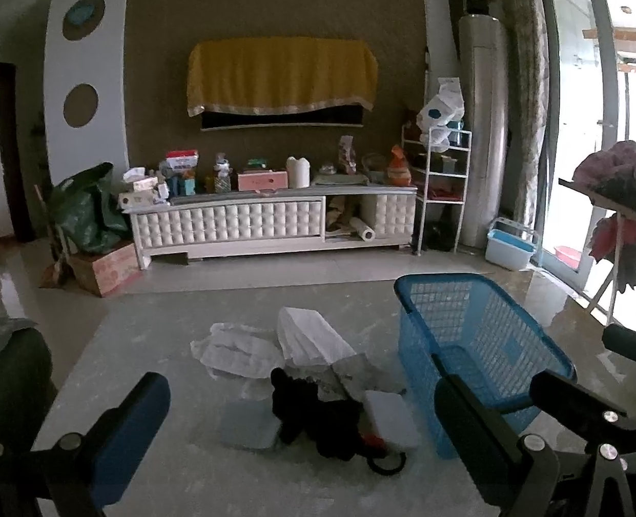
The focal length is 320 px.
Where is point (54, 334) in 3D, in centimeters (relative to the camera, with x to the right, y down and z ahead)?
(-122.6, 32.9, 105.1)

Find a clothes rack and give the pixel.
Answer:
(617, 253)

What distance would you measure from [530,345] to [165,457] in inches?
18.98

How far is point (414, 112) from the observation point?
179.2cm

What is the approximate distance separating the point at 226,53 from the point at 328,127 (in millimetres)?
793

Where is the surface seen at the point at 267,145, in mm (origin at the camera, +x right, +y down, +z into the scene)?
(-300, -696, 1834)

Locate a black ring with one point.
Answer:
(385,462)

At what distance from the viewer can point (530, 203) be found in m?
1.763

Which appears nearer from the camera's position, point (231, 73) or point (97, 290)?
point (97, 290)

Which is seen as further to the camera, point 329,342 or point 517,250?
point 517,250

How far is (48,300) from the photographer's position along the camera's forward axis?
51.05 inches

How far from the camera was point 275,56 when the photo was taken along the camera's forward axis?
1.582 metres

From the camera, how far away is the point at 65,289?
141.4cm

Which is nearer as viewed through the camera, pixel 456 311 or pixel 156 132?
pixel 456 311

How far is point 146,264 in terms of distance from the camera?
1648 mm

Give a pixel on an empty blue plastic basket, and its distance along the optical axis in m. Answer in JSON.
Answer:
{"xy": [474, 349], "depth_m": 0.441}

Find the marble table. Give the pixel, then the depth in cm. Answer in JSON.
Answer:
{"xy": [244, 513], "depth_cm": 23.6}

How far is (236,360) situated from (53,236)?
6.563ft

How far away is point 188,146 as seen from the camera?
1.751 meters

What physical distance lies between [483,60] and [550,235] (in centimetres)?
127.6

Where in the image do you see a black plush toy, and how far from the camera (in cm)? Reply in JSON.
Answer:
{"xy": [315, 413], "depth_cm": 32.1}

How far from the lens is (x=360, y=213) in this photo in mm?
2087

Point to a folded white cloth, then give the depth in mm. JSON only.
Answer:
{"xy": [310, 336], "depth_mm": 469}
